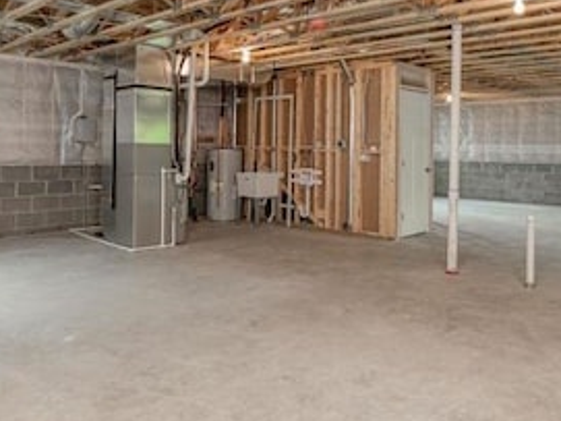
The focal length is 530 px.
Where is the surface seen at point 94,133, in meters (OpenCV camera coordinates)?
(-2.63, -1.12, 7.36)

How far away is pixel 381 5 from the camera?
4.20m

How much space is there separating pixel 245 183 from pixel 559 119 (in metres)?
7.17

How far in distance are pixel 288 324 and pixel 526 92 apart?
8.96 meters

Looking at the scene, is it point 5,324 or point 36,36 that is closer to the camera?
point 5,324

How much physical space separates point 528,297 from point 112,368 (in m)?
3.25

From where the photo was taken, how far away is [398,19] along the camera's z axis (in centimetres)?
481

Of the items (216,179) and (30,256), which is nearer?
(30,256)

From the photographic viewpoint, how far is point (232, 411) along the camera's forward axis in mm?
2525

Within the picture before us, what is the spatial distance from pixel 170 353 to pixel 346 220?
4.77 metres

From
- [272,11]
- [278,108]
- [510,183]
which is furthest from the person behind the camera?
[510,183]

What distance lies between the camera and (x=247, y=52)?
6.47 m

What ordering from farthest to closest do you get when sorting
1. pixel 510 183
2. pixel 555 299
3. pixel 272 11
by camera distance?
pixel 510 183, pixel 272 11, pixel 555 299

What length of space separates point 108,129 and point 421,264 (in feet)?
13.1

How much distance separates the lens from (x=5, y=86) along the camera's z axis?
657 cm

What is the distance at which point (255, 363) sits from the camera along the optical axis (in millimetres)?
3044

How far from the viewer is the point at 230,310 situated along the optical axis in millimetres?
3995

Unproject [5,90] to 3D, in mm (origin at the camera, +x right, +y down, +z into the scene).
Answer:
(-3507, -1559, 6581)

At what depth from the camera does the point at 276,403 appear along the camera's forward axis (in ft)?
8.54

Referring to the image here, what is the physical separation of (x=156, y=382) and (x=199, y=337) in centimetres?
66

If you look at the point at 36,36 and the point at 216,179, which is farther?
the point at 216,179

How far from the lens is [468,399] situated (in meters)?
2.66

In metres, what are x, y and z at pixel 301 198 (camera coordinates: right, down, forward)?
(0.32, -0.24, 8.16)
